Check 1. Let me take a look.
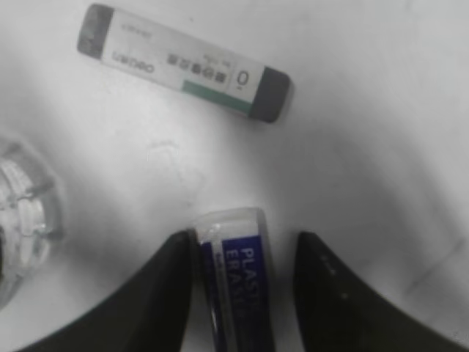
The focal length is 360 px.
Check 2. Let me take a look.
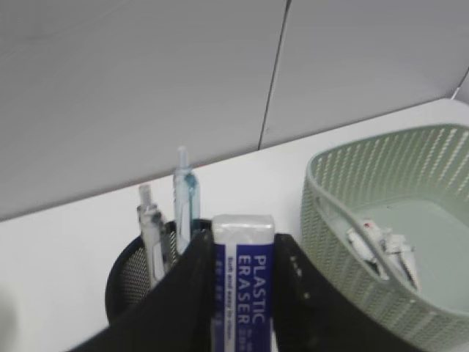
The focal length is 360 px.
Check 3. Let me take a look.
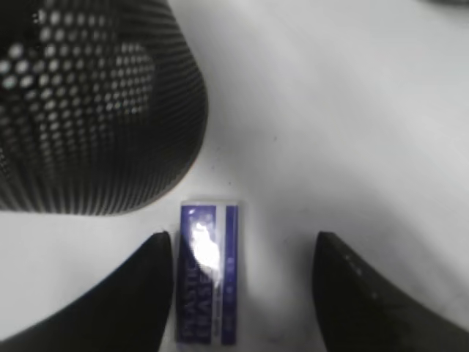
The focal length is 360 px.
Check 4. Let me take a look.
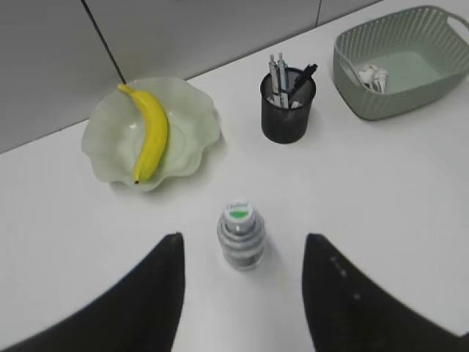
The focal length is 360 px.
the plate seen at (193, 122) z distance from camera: 61 cm.
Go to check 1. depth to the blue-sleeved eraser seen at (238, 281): 11 cm.
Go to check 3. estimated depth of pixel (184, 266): 12 cm.
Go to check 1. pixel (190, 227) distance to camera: 12 cm.
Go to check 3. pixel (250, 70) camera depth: 14 cm.
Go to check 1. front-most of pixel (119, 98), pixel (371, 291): Pixel (371, 291).
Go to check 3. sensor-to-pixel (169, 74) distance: 9 cm.
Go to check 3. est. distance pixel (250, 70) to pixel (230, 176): 4 cm.
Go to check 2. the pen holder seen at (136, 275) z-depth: 18 cm.
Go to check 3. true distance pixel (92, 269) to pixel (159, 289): 4 cm.
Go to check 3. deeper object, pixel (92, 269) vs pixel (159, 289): Pixel (92, 269).
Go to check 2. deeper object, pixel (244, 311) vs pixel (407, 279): Pixel (407, 279).
